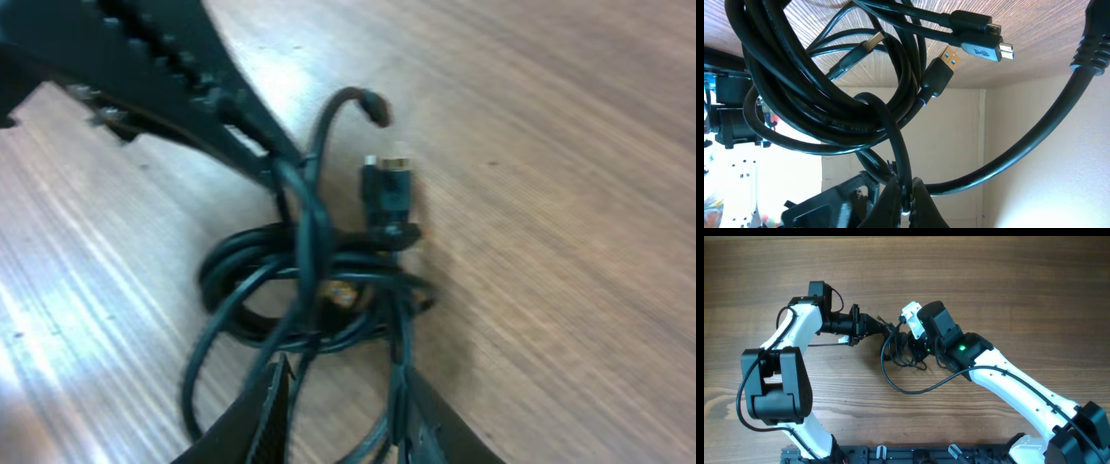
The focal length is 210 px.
tool tip to the blue-tongued plug near (x=944, y=65) (cm): 7.6
wrist-cam fingertip alignment to the wider flat plug near (x=986, y=47) (cm; use signs: + is left and down): (-4.0, -5.8)
approach-axis distance from the gripper tips to the wider flat plug near (x=986, y=47) (cm): 3.6
